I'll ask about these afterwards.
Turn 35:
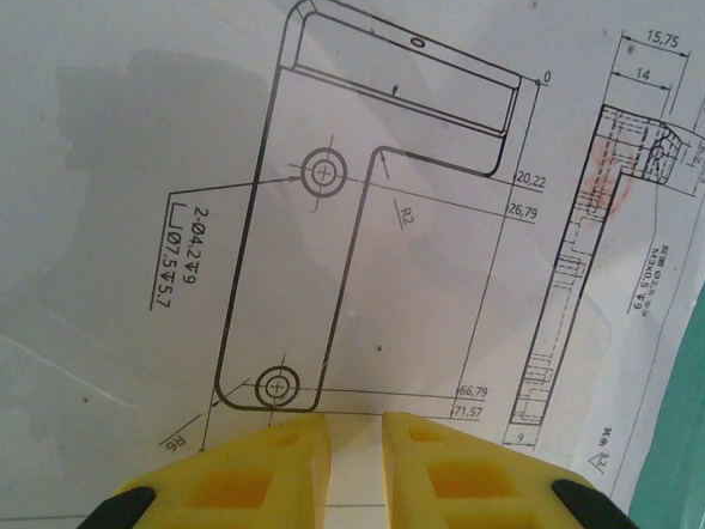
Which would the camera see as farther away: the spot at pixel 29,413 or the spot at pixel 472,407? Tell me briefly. The spot at pixel 472,407, I'd say.
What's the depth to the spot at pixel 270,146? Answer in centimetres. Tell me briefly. Estimated at 7.8 centimeters.
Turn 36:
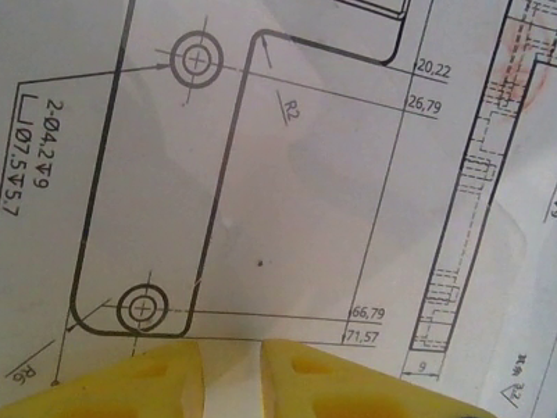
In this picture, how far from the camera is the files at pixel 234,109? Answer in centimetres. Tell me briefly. About 8.6 centimeters from the camera.
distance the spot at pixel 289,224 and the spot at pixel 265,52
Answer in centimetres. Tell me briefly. approx 3.0 centimeters
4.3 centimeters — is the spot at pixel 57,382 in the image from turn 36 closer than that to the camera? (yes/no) No
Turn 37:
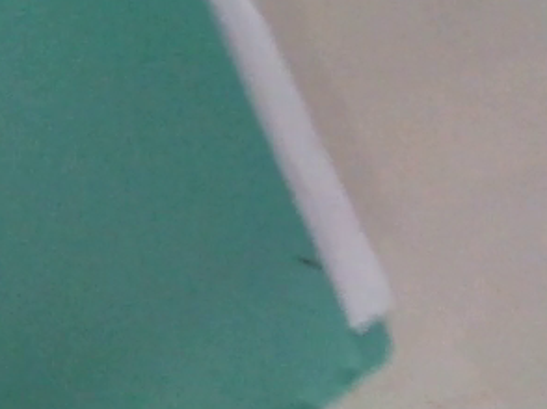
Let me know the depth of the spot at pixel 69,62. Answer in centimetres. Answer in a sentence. The spot at pixel 69,62 sits about 17.5 centimeters away.
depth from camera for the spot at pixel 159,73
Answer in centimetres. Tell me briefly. Roughly 18.3 centimeters from the viewpoint.
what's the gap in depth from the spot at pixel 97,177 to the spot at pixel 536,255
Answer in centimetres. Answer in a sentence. The spot at pixel 536,255 is 5.9 centimeters farther back.
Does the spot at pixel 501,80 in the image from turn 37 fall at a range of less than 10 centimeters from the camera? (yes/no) No
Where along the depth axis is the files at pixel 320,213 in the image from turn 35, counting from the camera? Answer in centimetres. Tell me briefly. Estimated at 8.4 centimeters.
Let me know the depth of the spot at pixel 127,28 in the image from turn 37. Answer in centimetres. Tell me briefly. About 18.1 centimeters.
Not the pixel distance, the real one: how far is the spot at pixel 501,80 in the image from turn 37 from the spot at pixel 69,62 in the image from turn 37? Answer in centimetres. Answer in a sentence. I'd say 13.5 centimeters.
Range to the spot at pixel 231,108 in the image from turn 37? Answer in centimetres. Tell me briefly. Looks like 19.1 centimeters.
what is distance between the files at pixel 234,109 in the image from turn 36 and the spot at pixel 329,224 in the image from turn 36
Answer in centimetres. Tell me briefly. Close to 2.8 centimeters.
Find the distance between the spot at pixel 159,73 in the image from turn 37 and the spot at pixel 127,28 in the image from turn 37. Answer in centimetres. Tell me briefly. roughly 1.3 centimeters
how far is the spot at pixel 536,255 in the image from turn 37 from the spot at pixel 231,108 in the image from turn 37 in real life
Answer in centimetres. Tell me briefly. About 11.5 centimeters, straight-line.
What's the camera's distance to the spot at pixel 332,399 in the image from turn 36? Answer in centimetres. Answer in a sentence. The spot at pixel 332,399 in the image from turn 36 sits about 7.4 centimeters away.
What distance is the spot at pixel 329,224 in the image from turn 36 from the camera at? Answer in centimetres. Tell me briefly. 10.0 centimeters.
